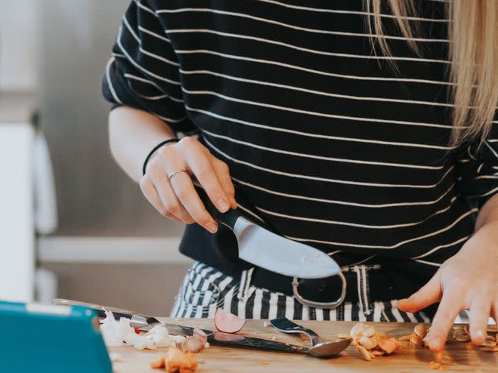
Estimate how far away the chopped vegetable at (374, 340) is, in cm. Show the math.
Edges: (350, 330), (395, 353)
Actual span ~ 4.5 cm
Span in pixels = sqrt((395 - 350)**2 + (353 - 330)**2) = 51 px
Focal length ~ 1050 px
Depth = focal length * actual span / span in pixels = 1050 * 4.5 / 51 = 92.6 cm
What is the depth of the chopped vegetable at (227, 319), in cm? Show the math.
Edges: (213, 317), (241, 329)
Actual span ~ 2.8 cm
Span in pixels = sqrt((241 - 213)**2 + (329 - 317)**2) = 30 px
Depth = focal length * actual span / span in pixels = 1050 * 2.8 / 30 = 98.0 cm
